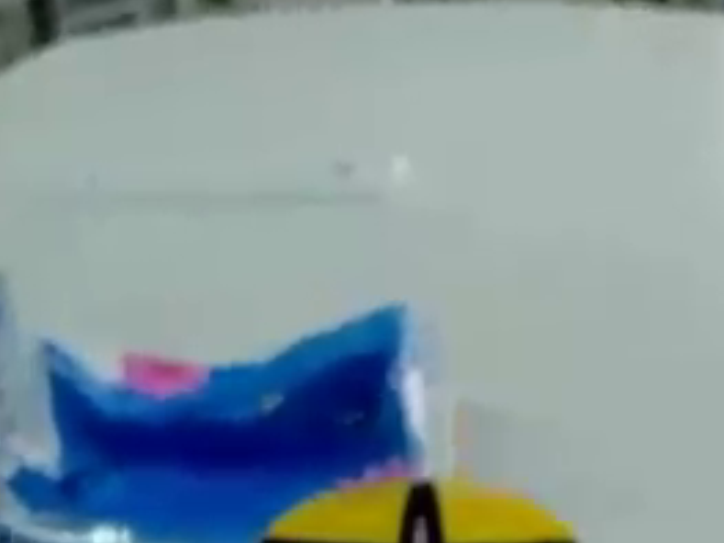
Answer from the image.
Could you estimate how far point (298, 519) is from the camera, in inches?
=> About 4 inches from the camera.
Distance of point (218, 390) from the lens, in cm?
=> About 16 centimetres.
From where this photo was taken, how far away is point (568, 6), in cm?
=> Estimated at 74 centimetres.
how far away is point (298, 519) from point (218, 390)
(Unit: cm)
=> About 7 centimetres.
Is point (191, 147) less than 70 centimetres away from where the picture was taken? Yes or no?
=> yes
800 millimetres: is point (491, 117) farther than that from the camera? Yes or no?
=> no
